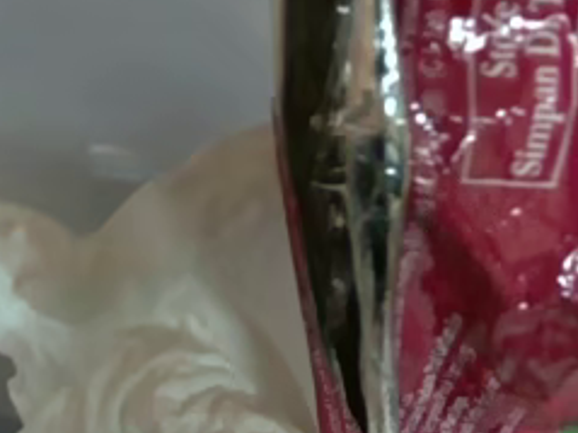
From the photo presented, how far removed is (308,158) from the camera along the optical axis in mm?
84

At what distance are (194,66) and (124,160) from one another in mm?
42

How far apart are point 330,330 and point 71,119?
22.2cm

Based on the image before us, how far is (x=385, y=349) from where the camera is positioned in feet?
0.281

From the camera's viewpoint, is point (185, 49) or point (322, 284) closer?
point (322, 284)

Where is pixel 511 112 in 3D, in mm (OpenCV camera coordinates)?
(24, -11, 85)

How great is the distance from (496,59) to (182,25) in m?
0.219

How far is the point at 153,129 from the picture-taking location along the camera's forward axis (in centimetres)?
28.9

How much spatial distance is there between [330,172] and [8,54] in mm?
231

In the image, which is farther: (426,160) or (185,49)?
(185,49)

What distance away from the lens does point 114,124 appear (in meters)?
0.288

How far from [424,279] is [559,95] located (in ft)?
0.082

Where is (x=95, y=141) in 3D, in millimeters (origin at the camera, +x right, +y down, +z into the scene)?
(-68, -26, 288)

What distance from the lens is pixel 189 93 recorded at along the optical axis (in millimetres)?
289

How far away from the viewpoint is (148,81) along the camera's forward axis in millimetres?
289

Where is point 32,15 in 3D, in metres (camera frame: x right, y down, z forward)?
(-0.088, -0.069, 0.285)

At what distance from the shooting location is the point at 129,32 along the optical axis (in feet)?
0.944

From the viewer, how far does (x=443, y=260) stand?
0.087 m

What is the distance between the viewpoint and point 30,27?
11.24 inches

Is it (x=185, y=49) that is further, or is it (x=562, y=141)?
(x=185, y=49)
